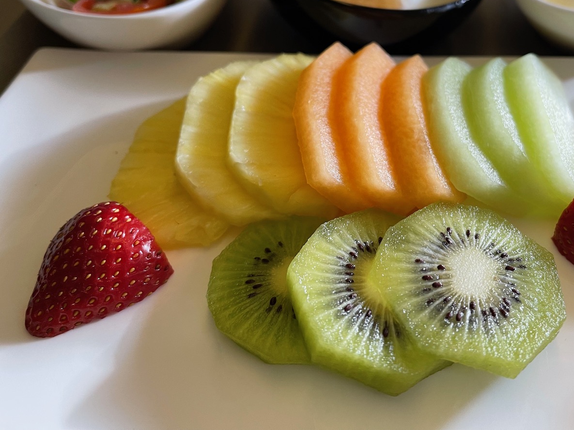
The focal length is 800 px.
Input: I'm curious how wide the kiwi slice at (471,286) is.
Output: 51 millimetres
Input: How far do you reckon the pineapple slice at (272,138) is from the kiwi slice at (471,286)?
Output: 74 millimetres
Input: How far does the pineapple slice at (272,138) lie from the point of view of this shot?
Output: 239 millimetres
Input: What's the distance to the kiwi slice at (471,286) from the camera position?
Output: 209 millimetres
